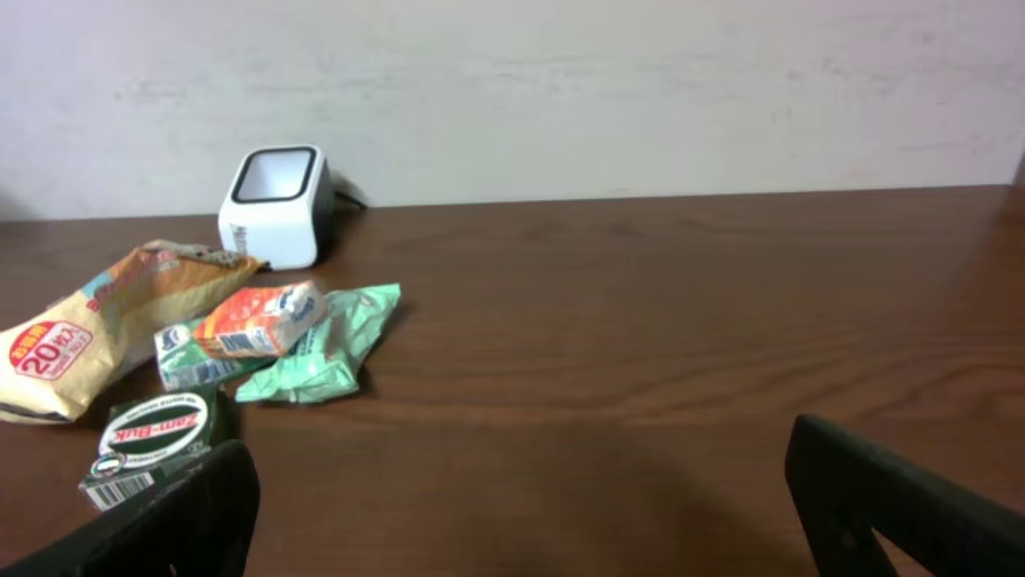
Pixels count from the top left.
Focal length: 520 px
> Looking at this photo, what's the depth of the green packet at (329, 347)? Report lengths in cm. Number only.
33.9
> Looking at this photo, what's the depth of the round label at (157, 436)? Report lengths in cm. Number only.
29.7
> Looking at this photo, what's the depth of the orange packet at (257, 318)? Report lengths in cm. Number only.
32.7
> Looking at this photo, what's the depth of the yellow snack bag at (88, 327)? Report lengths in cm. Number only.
32.9
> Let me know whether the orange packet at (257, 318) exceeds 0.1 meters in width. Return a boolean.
false
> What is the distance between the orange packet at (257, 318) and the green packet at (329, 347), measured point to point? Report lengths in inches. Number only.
1.9
